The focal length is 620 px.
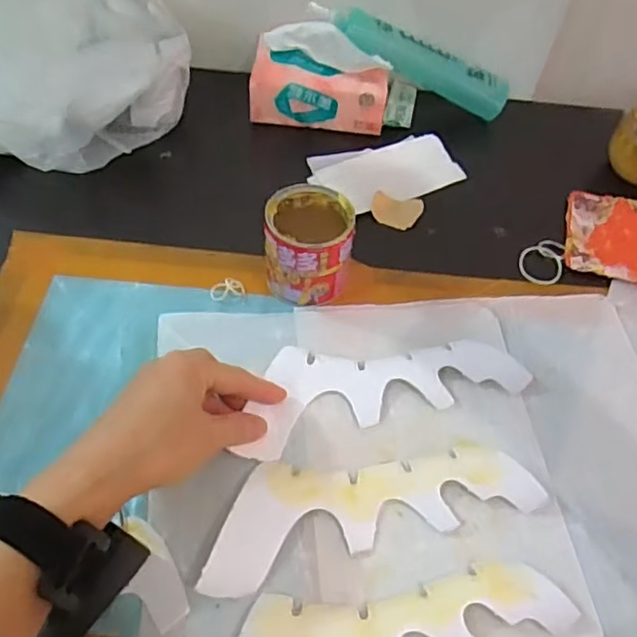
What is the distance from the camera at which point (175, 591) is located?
35.0 centimetres

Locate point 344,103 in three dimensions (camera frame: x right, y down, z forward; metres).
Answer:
(0.025, -0.205, 0.588)

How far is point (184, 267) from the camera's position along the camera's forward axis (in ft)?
1.652

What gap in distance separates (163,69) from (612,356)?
1.459 feet

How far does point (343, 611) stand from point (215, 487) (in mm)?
106

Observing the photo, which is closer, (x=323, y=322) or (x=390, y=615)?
(x=390, y=615)

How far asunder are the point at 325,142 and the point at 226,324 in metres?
0.248

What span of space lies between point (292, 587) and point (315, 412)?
4.53 inches

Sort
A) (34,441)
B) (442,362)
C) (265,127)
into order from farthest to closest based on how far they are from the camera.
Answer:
(265,127) → (442,362) → (34,441)

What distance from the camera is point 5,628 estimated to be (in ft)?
0.854

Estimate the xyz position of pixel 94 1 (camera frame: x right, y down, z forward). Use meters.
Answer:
(-0.200, -0.282, 0.550)

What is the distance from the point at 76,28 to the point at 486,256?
0.384 meters

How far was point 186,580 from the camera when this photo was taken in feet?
1.161

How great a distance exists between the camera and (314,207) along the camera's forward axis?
472 millimetres

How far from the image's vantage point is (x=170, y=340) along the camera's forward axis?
0.444 meters

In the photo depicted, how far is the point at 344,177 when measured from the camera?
572 millimetres

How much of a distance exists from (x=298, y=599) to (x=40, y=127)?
16.17 inches

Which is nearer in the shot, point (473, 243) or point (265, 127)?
point (473, 243)

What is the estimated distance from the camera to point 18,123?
49.4 cm

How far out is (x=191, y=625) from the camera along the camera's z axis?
1.121 ft

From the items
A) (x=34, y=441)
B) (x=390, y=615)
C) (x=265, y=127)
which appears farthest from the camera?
(x=265, y=127)

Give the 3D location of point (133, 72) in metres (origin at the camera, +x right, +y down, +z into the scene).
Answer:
(-0.159, -0.210, 0.528)

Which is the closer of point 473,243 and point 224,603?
point 224,603
